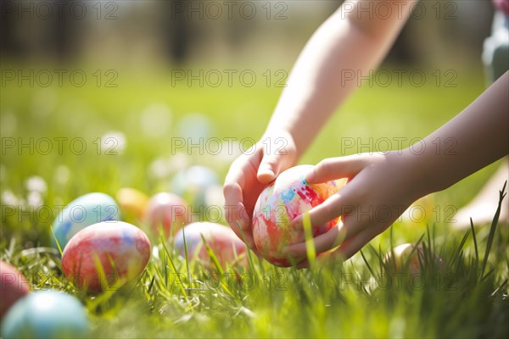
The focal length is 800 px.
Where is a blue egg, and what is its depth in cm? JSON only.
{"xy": [83, 216], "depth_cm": 67.2}
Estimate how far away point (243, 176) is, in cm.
62.1
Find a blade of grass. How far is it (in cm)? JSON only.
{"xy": [493, 229], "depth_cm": 58.8}
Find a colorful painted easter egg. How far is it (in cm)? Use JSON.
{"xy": [286, 210], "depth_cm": 58.0}
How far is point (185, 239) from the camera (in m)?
0.664
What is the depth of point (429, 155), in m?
0.560
